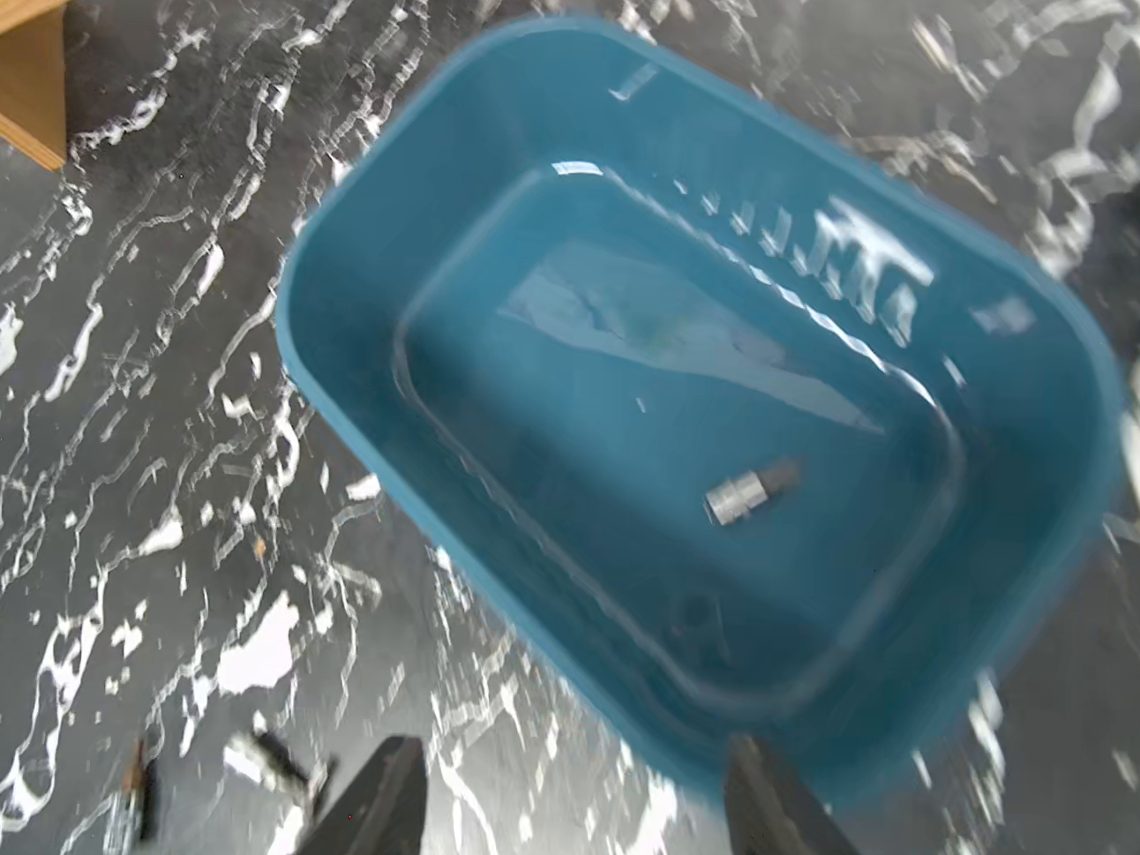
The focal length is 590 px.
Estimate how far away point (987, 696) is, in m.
0.19
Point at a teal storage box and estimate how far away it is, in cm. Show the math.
Position in the image: (1038, 404)
Endpoints: (399, 116), (1007, 660)
Size in pixels = √((1007 − 399)² + (660 − 116)²) = 816 px
True size ≈ 24.8 cm
Distance from the camera = focal length × true size ÷ size in pixels = 590 × 24.8 ÷ 816 = 17.9 cm
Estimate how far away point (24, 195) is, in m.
0.36
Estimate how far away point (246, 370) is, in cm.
28.9
